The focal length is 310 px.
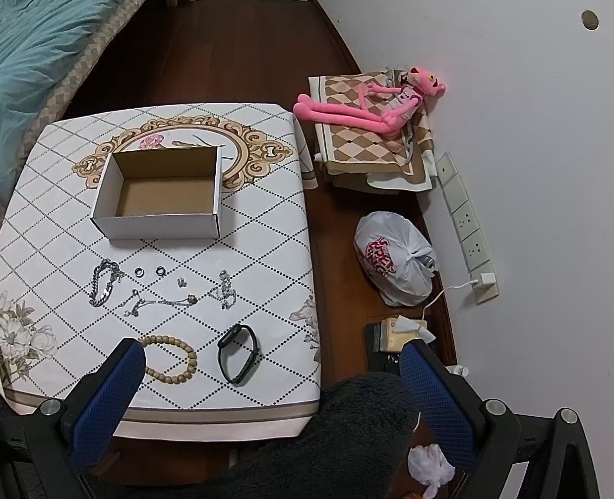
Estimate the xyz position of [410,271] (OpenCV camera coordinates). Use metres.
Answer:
(0.286, 0.059, 0.807)

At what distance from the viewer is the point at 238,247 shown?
1.431ft

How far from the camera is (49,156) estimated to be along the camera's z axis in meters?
0.435

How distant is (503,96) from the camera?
1.840ft

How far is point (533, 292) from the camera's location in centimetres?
54.6

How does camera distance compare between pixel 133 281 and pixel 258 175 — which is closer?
pixel 133 281

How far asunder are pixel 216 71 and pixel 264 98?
0.330m

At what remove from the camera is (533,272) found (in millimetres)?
549

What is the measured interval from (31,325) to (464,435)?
0.526 metres

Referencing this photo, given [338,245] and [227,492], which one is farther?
[338,245]

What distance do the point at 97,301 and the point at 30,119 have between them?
1.608 feet

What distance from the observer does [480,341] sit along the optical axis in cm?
71.5

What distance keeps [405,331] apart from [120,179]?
0.765 meters

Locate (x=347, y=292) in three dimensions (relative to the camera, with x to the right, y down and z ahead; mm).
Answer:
(123, 129, 916)

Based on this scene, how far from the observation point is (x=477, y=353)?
2.359 feet

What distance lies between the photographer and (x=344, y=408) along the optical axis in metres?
0.361

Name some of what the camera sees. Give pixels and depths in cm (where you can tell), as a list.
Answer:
- white plastic bag (396, 264): 78.3 cm
- tan wooden bead bracelet (174, 359)
